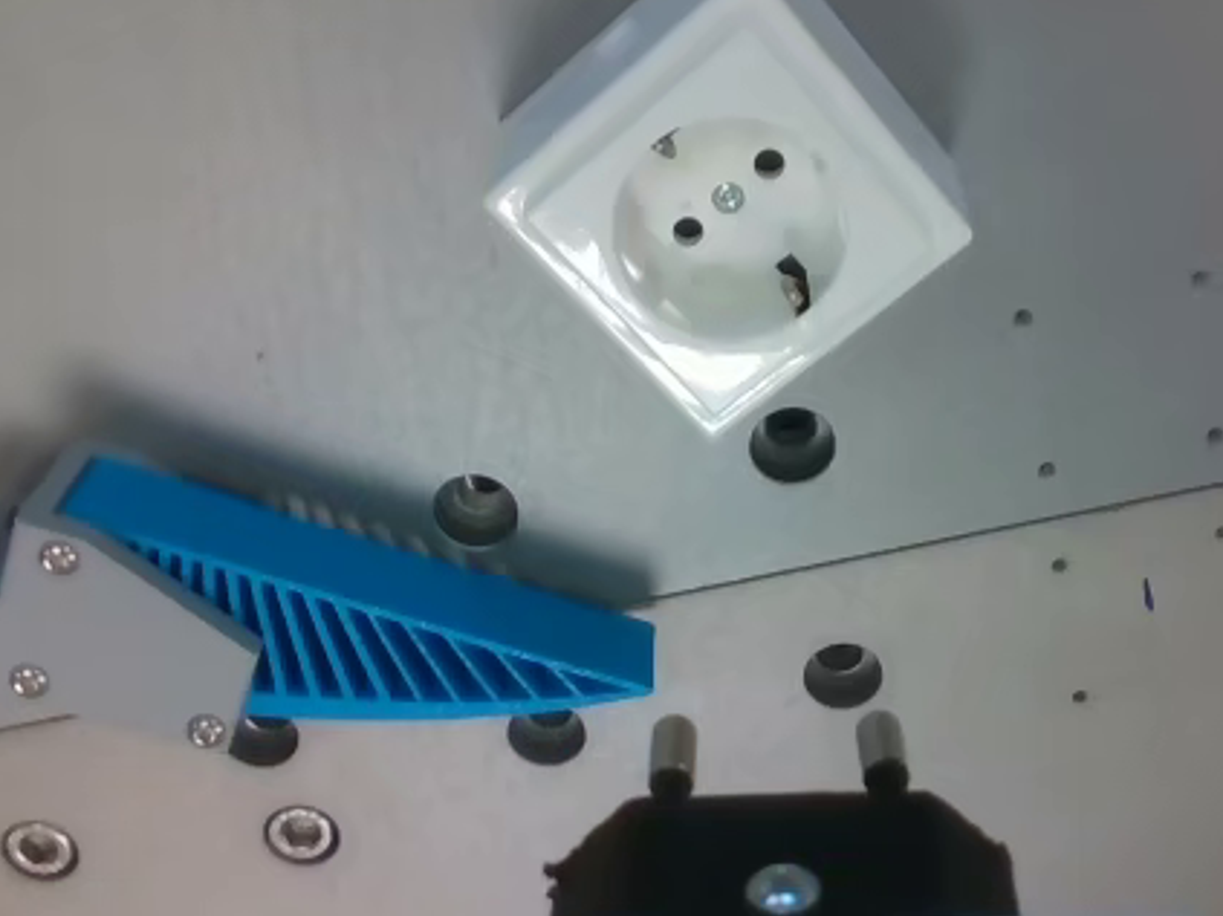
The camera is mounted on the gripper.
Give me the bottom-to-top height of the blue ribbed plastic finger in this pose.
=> 3.5 cm
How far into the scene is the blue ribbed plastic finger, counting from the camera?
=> 34.8 cm
